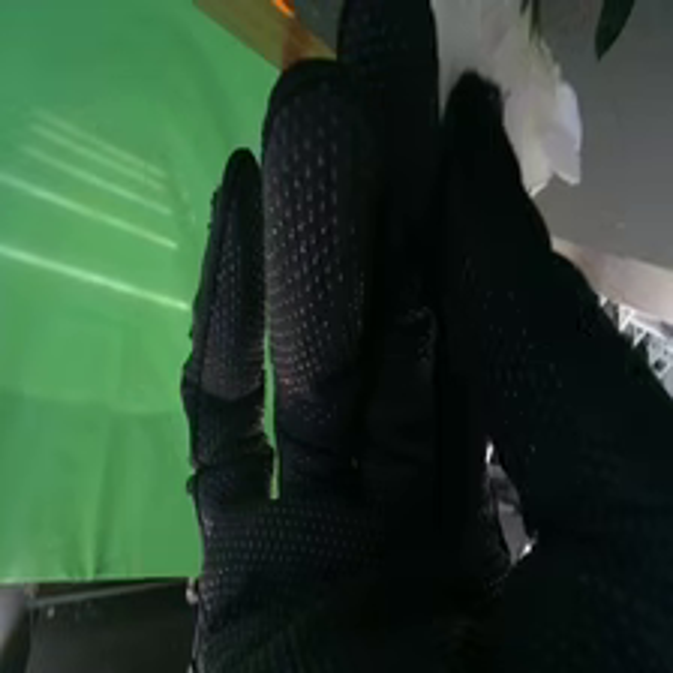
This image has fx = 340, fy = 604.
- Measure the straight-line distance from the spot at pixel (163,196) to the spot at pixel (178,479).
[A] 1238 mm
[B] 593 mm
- B
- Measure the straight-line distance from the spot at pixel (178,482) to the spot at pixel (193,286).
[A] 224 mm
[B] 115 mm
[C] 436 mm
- C
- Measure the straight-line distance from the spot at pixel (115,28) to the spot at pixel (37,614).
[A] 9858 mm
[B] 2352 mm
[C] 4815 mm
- B
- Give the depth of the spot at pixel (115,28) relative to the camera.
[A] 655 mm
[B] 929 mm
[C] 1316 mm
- B
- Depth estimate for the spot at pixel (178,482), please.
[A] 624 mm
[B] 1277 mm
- B
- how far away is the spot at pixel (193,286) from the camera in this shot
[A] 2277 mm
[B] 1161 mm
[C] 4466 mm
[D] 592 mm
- B
